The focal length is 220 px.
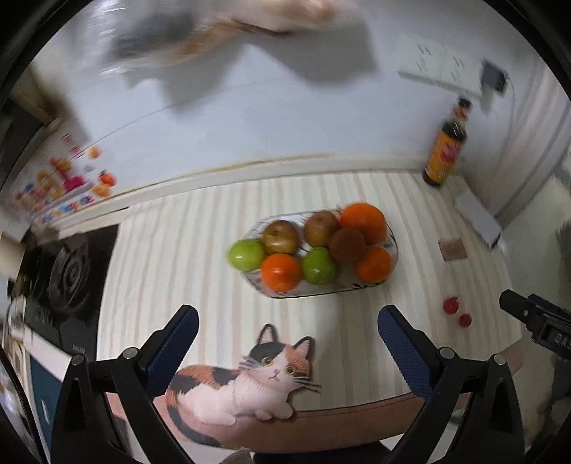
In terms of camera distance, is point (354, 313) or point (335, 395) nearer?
point (335, 395)

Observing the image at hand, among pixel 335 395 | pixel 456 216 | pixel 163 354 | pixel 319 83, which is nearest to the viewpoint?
pixel 163 354

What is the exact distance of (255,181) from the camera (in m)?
0.500

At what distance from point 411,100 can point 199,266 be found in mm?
545

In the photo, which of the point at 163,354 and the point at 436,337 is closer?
the point at 163,354

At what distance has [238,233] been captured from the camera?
0.434 m

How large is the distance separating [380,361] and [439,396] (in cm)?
30.6

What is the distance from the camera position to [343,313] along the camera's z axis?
13.39 inches

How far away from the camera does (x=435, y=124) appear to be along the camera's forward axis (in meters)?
0.362

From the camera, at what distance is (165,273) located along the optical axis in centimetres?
40.4

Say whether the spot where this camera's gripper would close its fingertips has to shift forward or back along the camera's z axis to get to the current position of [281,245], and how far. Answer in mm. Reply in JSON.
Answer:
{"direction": "forward", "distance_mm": 214}

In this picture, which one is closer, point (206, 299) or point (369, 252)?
point (369, 252)

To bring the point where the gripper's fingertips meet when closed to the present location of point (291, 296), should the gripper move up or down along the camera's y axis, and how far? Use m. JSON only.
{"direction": "down", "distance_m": 0.050}

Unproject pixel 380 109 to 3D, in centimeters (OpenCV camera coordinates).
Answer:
(18.6, -26.5, 35.1)

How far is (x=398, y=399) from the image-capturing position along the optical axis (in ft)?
0.835

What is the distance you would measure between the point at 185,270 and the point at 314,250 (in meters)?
0.258

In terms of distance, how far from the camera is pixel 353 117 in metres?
0.374

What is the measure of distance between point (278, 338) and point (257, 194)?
30.7 cm

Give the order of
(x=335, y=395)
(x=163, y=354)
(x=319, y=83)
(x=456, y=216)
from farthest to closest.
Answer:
(x=456, y=216) → (x=319, y=83) → (x=335, y=395) → (x=163, y=354)

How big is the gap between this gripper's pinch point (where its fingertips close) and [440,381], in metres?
0.097

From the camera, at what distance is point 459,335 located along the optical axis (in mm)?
286

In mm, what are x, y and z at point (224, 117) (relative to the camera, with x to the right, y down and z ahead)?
(-121, -239, 360)

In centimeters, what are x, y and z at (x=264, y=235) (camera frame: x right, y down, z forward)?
(-3.7, -1.1, 35.5)

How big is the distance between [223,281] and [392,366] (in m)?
0.332

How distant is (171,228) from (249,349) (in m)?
0.323

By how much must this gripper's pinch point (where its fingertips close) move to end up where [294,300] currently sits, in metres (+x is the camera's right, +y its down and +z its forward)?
(0.013, 0.063, 0.229)

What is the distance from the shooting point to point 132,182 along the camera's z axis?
46.3 cm
